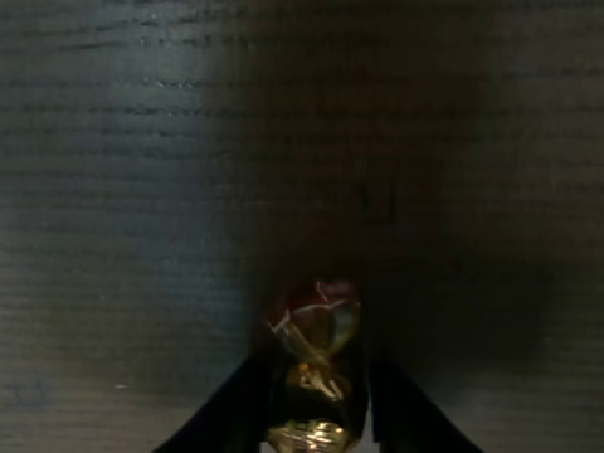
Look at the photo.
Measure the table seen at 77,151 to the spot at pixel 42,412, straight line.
7 cm.

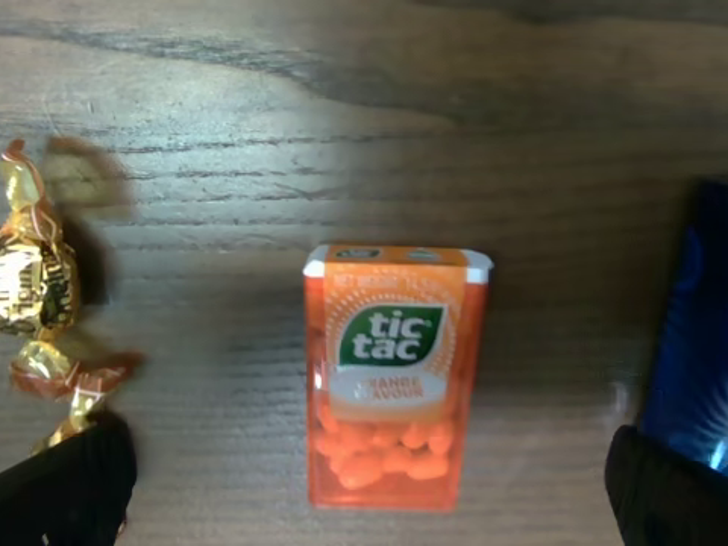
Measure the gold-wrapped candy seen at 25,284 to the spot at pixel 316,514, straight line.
10 cm.

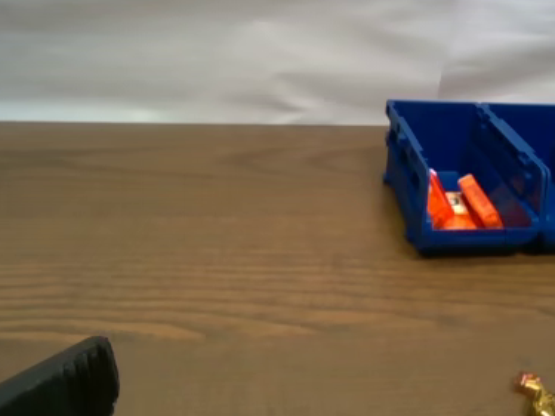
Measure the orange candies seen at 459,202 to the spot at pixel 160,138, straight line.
35 cm.

